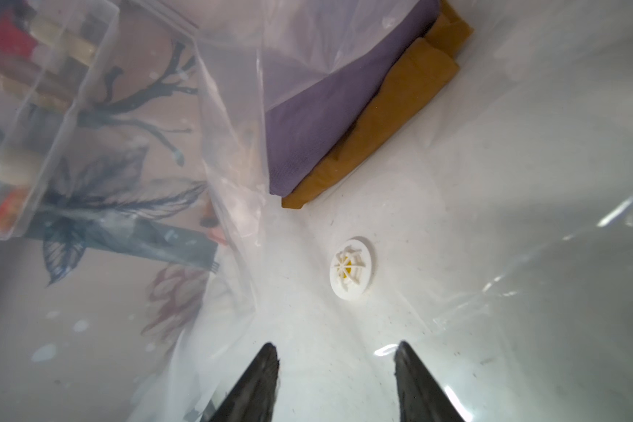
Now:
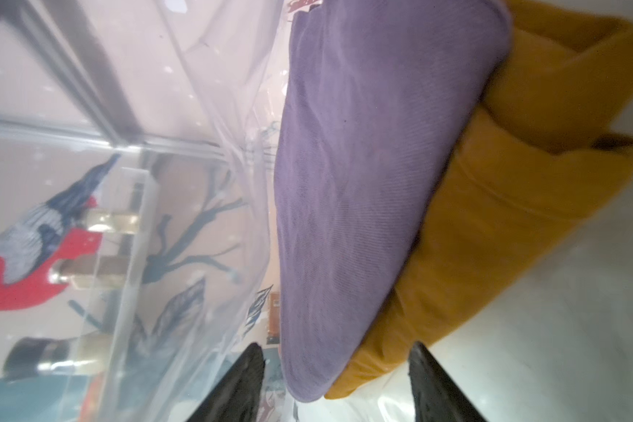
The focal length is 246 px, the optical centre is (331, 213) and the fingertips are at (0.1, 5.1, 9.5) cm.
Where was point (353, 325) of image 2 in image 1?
[329, 137]
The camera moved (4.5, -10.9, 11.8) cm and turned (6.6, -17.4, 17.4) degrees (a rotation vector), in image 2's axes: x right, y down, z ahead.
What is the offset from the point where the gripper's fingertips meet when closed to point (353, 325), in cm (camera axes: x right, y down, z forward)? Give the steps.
Same point in image 1: (329, 137)
Lens distortion: small, but non-square pixels can throw off triangulation
Depth ≈ 13.9 cm
Right of the camera ≈ 1.2 cm
Down from the camera ≈ 5.9 cm
From the fingertips = (right, down, depth) - fingertips = (1.2, 5.9, 13.9) - (0.1, 5.1, 9.5) = (1.1, 0.8, 4.4) cm
Is that point where the fingertips would close? no
